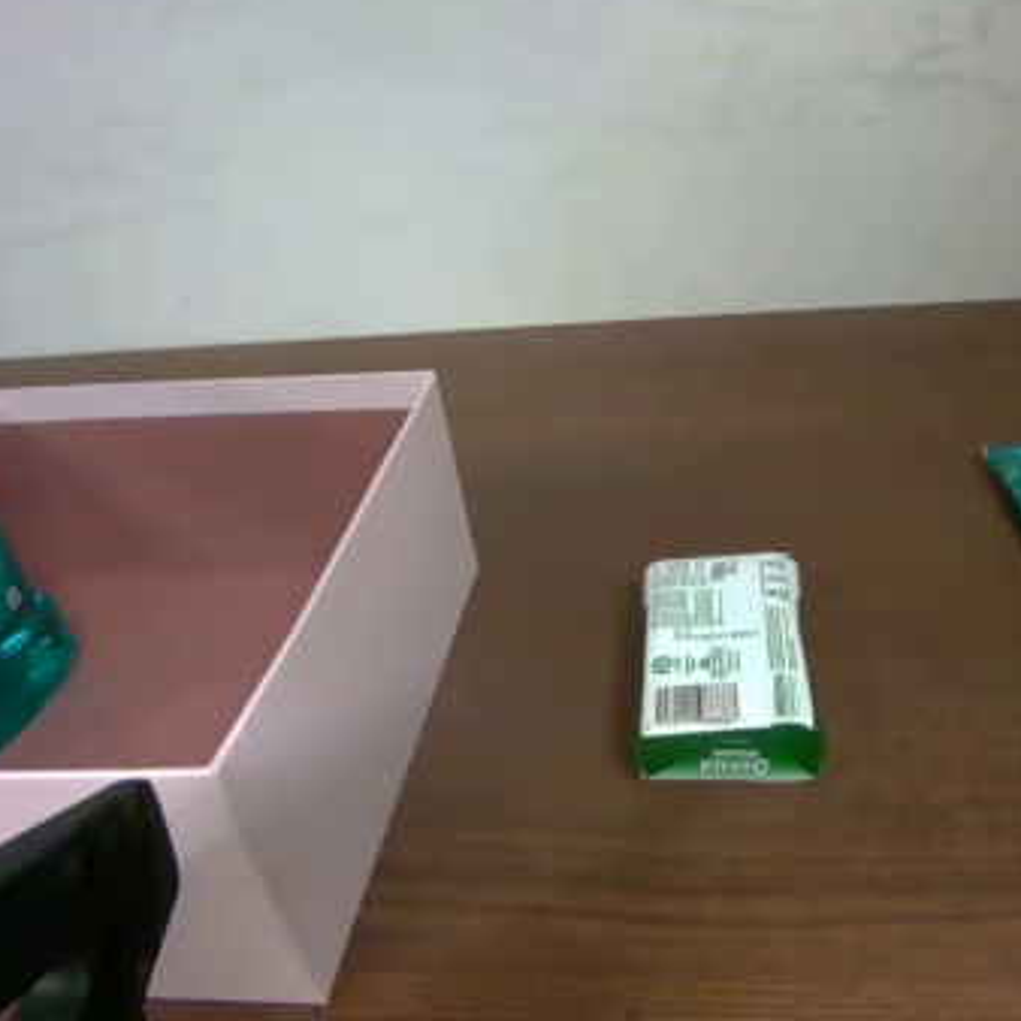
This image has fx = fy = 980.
### For my lab report, what is the width of the green soap packet in cm?
5.1 cm

### How far away from the viewer does the green soap packet sit in cm?
29.1 cm

